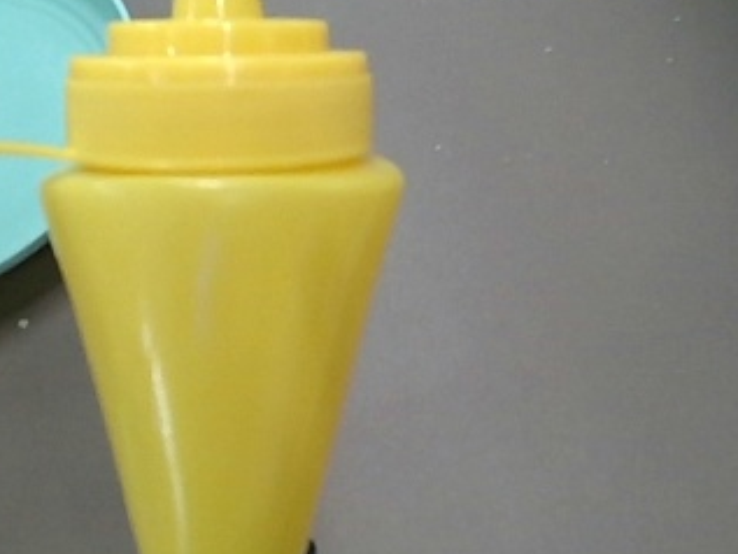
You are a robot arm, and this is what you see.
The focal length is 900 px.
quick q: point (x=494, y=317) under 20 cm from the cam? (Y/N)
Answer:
N.
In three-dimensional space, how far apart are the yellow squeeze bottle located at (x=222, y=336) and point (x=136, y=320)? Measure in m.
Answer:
0.009 m.
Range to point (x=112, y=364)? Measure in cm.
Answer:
9.2 cm.
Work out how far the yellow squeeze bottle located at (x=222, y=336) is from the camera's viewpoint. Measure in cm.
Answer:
8.9 cm.
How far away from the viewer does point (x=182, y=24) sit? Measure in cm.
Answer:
9.2 cm.
